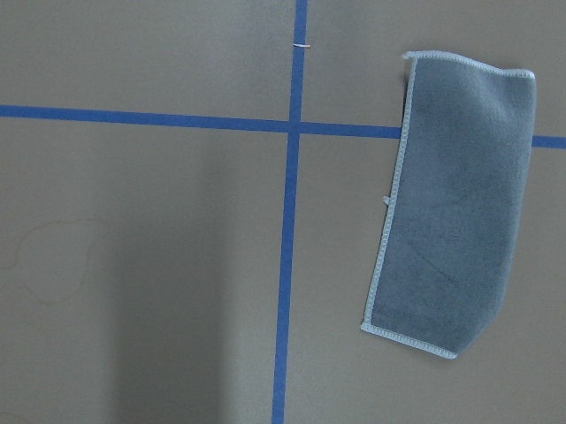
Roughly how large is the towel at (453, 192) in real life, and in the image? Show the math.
Actual size ≈ 25.4 cm
Opposite edges: (428, 350), (474, 61)
Size in the image = √((474 - 428)² + (350 - 61)²) = 293 px
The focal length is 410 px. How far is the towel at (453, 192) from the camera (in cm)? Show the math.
Distance = focal length · actual size / size in the image = 410 · 25.4 / 293 = 35.5 cm
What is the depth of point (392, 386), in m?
0.345
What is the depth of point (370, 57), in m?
0.357
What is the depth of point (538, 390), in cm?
34.7
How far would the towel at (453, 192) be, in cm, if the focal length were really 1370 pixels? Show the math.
Distance = focal length · actual size / size in the image = 1370 · 25.4 / 293 = 118.8 cm
